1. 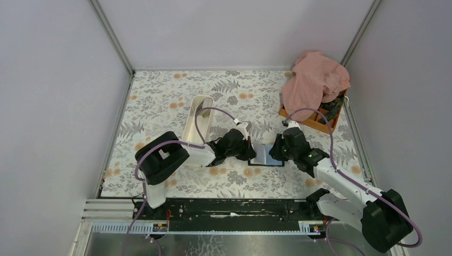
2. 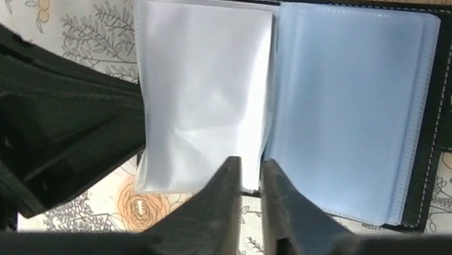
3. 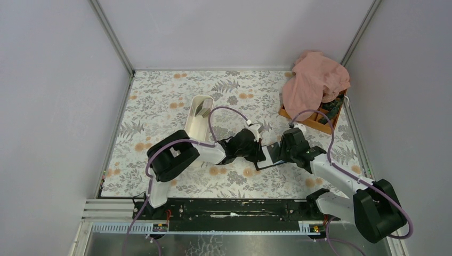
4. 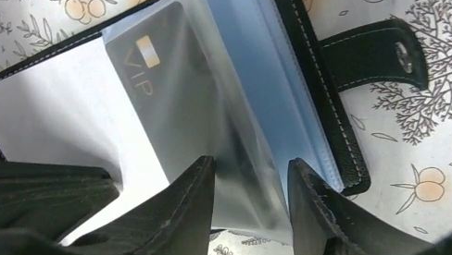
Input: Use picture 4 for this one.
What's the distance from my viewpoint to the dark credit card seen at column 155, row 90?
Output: 0.156 meters
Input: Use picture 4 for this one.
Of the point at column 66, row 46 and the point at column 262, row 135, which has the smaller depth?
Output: The point at column 262, row 135
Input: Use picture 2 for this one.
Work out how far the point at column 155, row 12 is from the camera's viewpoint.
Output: 0.181 meters
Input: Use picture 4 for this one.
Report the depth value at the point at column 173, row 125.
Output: 0.159 meters
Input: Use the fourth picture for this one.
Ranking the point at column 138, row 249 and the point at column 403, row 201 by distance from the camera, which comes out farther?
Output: The point at column 403, row 201
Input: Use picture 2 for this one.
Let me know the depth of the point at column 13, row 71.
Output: 0.154 meters
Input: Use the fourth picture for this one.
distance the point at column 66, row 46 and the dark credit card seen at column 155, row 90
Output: 0.053 meters
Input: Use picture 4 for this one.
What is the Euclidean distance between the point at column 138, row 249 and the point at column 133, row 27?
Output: 0.100 meters
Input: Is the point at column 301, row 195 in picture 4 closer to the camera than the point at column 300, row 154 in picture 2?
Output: Yes
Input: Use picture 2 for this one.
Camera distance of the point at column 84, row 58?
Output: 0.254 meters
